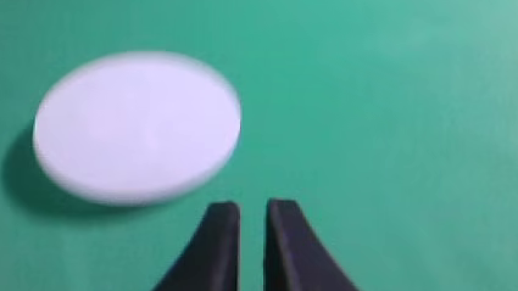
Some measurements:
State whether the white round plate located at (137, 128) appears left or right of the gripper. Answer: Looks like left.
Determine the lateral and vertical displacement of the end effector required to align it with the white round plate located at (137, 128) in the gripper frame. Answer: You'd move 6.6 cm to the left and 7.4 cm down.
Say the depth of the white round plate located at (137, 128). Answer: 34.8 cm, roughly.
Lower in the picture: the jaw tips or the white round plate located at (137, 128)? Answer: The jaw tips are lower in the picture.
